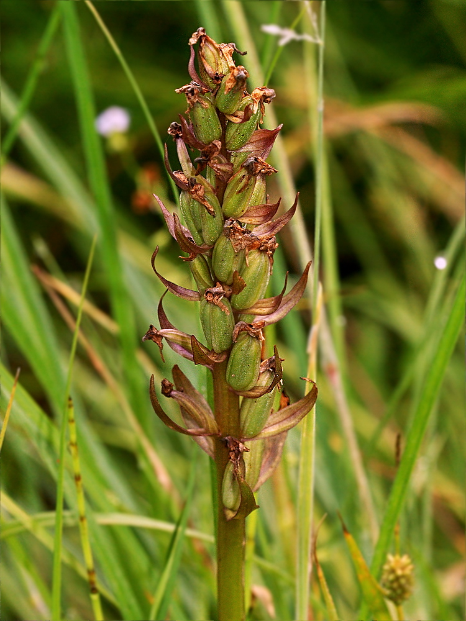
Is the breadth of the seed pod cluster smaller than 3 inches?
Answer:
yes
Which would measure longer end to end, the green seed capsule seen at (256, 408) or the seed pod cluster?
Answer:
In real life, the seed pod cluster.
